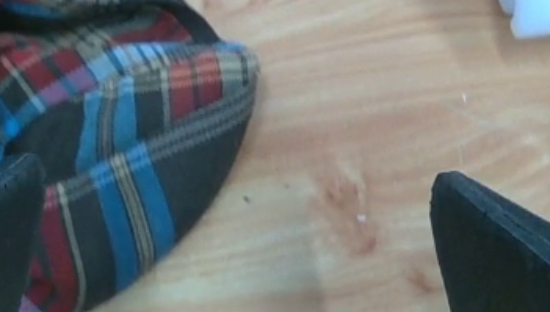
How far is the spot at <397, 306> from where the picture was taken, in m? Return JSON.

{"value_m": 0.213}

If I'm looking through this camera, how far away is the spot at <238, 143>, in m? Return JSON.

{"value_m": 0.221}

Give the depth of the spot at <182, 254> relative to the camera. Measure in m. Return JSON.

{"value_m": 0.220}

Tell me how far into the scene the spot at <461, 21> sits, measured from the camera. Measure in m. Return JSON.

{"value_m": 0.257}

